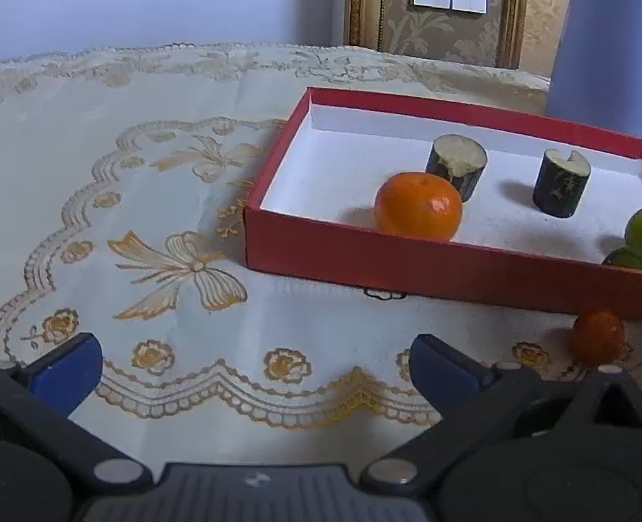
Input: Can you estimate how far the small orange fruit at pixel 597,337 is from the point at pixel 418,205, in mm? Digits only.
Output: 106
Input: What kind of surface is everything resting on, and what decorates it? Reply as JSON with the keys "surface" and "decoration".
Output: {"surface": "cloth-covered table", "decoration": "gold floral pattern"}
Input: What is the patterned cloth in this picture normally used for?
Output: covering a table
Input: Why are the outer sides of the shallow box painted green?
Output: The outer sides of the box are red, not green.
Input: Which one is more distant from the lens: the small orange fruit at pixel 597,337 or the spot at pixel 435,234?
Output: spot at pixel 435,234
